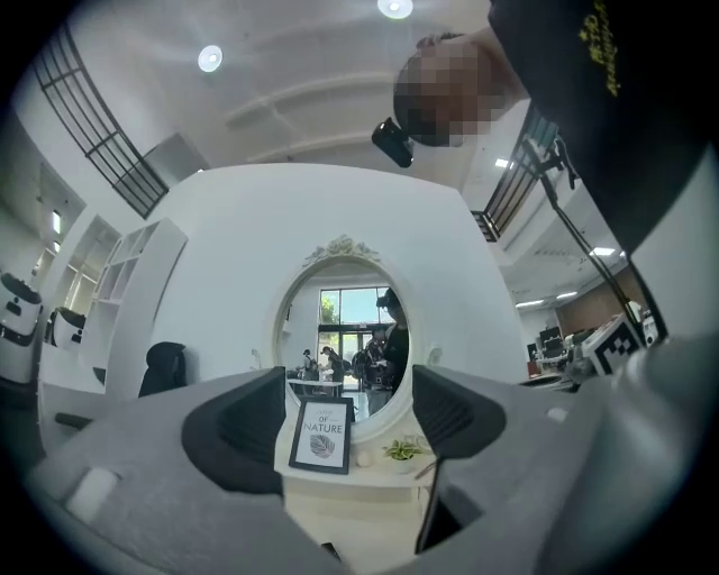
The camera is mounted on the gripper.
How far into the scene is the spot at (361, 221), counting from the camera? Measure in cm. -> roughly 79.1 centimeters
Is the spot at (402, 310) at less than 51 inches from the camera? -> yes
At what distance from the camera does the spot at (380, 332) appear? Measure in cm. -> roughly 57.9 centimeters
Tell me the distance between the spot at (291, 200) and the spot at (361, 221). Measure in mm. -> roughly 499 millimeters
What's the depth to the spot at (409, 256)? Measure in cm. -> roughly 67.5 centimeters
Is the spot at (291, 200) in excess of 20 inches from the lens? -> yes
